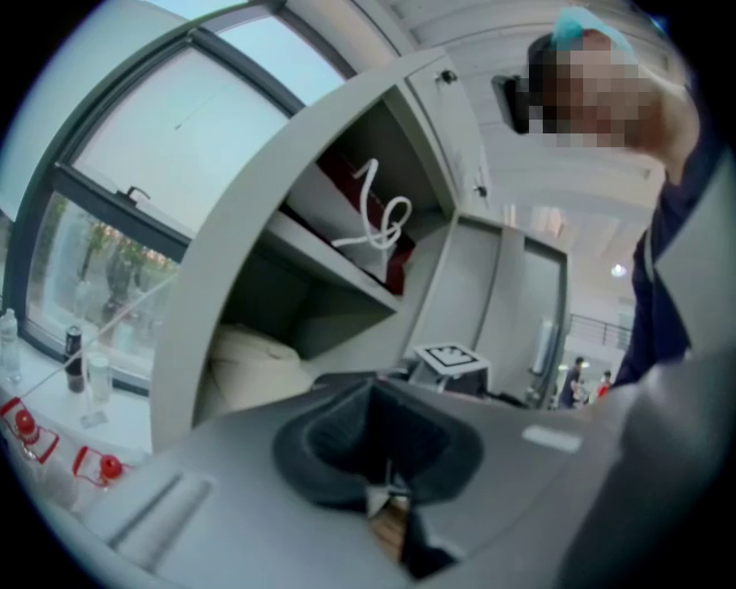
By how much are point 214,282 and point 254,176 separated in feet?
0.211

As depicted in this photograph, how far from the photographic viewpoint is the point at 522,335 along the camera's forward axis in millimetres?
223

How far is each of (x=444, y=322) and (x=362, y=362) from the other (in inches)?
6.79

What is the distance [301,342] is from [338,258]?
1.144ft

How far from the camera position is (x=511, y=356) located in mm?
221

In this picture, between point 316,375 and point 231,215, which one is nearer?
point 231,215

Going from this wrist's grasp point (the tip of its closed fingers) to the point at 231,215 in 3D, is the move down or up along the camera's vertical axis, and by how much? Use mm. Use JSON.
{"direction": "up", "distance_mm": 97}

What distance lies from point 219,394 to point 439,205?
0.449 meters

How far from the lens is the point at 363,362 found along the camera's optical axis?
1.069ft

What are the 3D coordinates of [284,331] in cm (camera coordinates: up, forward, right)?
(-11.7, 51.0, -26.7)

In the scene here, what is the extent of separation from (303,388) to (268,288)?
34.5 centimetres

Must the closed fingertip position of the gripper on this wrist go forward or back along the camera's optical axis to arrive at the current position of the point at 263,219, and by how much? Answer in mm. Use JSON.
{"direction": "back", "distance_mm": 21}

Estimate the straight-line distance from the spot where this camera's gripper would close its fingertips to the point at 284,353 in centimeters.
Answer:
21.0

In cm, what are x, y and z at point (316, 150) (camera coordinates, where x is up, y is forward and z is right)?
(10.3, 9.9, -3.7)

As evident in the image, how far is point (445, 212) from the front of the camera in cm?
31.1

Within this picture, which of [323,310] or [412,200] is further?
[323,310]

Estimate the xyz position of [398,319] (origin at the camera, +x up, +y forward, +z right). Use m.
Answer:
(-0.045, 0.314, 0.054)

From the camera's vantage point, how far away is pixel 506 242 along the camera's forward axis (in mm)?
258

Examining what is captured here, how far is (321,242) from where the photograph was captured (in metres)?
0.178

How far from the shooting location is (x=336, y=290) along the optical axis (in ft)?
1.455

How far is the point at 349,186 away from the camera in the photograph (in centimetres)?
22.9

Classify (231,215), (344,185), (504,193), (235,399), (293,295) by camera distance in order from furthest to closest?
1. (504,193)
2. (293,295)
3. (344,185)
4. (235,399)
5. (231,215)

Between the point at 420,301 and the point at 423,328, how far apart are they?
50 millimetres

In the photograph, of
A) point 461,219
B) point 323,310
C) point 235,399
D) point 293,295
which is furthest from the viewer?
point 293,295

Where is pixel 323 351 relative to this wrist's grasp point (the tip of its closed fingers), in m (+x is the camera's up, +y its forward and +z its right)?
(-0.082, 0.288, -0.117)

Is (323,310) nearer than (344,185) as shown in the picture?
No

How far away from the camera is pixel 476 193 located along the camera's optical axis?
381 mm
